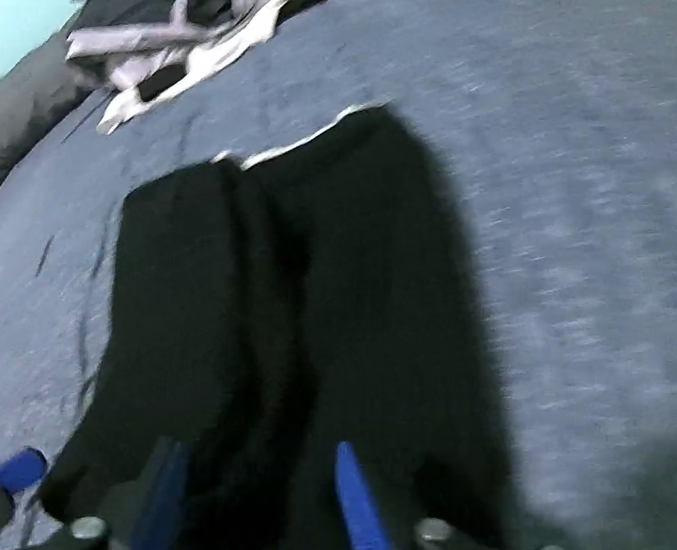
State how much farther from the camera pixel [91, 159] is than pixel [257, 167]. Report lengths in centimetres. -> 27.8 cm
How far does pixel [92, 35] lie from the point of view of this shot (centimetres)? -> 51.0 cm
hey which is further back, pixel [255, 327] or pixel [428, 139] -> pixel [428, 139]
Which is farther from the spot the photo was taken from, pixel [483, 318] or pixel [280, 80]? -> pixel [280, 80]
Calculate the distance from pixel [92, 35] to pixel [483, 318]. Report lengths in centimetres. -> 67.3 cm
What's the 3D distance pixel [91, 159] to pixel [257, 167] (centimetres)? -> 44.7 cm
